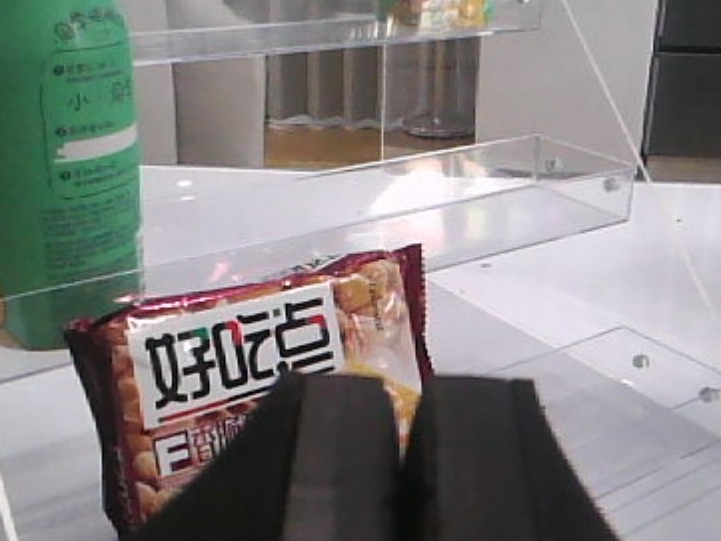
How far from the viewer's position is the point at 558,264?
73.1cm

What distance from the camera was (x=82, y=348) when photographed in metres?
0.333

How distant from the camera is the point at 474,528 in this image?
0.084 m

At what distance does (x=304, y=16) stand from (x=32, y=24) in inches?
6.22

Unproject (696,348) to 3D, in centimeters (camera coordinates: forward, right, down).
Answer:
(60.3, 20.8, 4.8)

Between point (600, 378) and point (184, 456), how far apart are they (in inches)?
11.81

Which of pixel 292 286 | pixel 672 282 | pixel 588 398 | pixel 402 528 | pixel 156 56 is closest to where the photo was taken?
pixel 402 528

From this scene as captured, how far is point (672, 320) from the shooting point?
2.109ft

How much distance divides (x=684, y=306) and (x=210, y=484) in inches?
24.36

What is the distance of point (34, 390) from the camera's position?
0.554 m

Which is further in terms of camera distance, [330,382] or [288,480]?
[330,382]

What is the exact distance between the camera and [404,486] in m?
0.097

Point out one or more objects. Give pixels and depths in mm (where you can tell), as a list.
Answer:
- green bottle (34, 90): 335 mm
- dark brown snack packet (256, 386)
- clear acrylic shelf (368, 218)

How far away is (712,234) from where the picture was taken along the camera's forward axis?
796mm

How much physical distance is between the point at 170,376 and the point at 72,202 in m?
0.072

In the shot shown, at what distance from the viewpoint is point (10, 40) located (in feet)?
1.082

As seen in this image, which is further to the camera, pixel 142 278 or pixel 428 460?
pixel 142 278

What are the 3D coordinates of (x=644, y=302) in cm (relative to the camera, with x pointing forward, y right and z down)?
(67.0, 19.6, 2.2)
